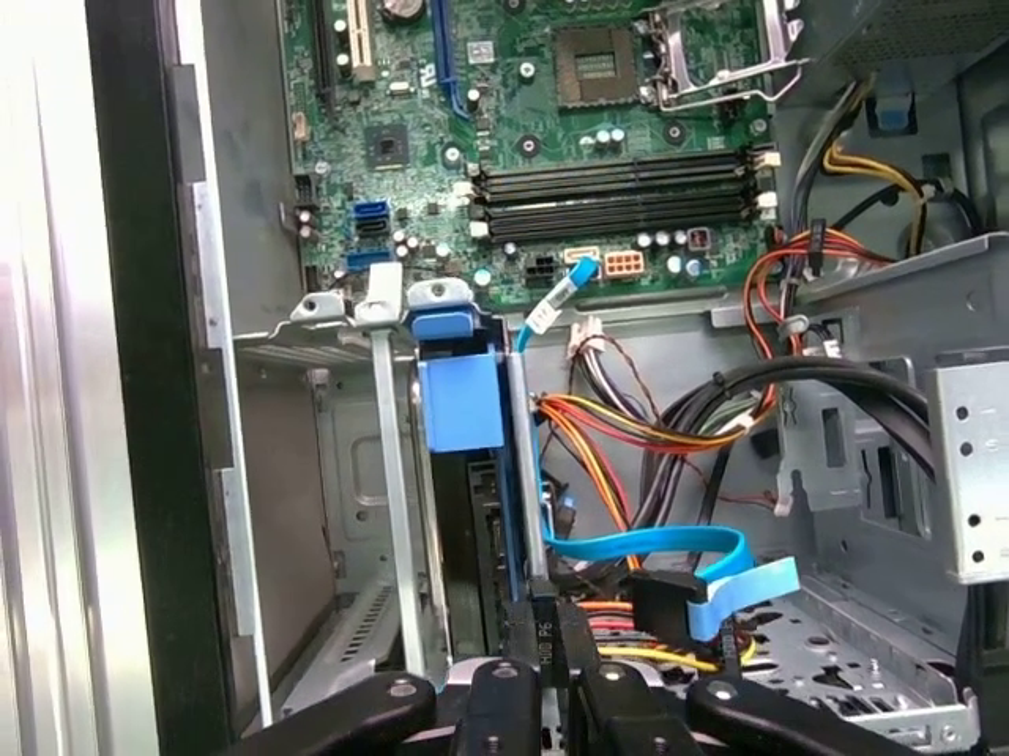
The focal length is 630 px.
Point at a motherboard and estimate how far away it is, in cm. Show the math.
Pixel: (489, 142)
Endpoints: (292, 155), (765, 155)
Apparent size = 765 - 292 = 473 px
True size: about 23.5 cm
Depth = focal length * true size / apparent size = 630 * 23.5 / 473 = 31.3 cm
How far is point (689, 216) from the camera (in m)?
0.312
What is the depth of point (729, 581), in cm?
13.4
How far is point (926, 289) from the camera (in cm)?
21.9
